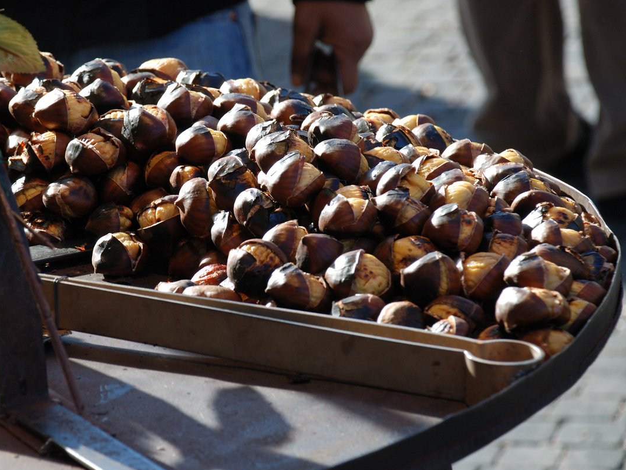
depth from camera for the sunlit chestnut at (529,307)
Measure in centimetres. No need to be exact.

70 centimeters

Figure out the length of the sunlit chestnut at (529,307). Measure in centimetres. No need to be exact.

4 centimeters

